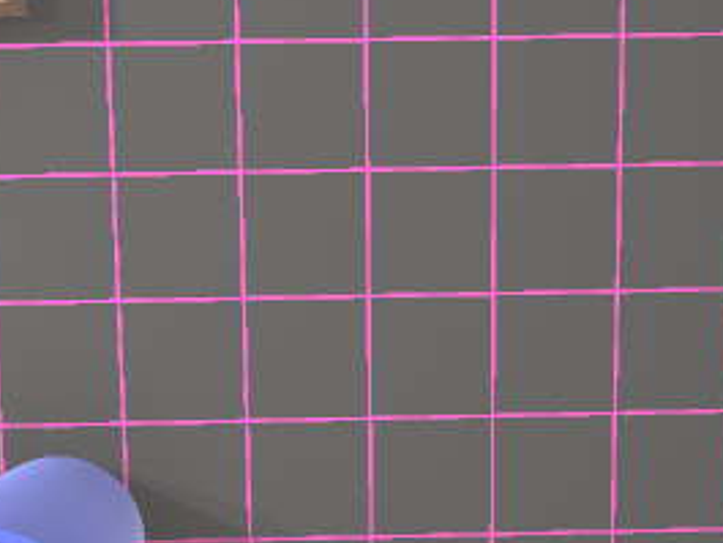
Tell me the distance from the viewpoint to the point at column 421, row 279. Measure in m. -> 0.30
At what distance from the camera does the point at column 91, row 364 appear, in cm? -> 29
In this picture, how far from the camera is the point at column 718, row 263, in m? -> 0.30
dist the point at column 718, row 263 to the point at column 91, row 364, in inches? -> 8
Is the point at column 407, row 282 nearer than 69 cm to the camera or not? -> Yes
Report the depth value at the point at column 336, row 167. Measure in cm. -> 29
